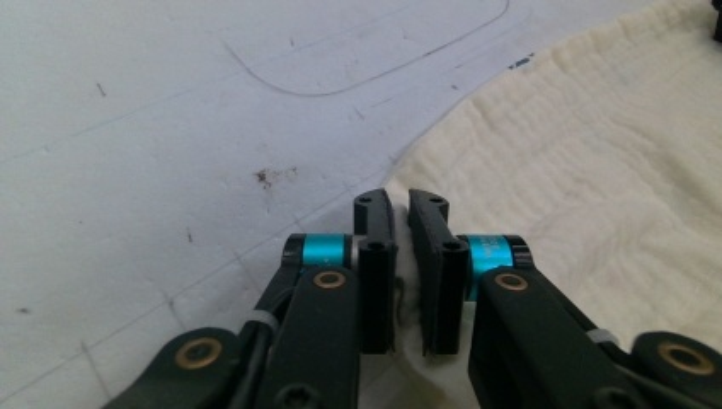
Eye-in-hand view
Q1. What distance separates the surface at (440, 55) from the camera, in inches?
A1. About 6.1 inches

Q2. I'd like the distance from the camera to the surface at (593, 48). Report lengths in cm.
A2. About 18.3 centimeters

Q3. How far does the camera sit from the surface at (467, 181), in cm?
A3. About 12.2 centimeters

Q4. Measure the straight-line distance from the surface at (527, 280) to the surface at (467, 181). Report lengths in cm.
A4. About 5.6 centimeters

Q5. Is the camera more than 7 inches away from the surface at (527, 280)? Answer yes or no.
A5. No

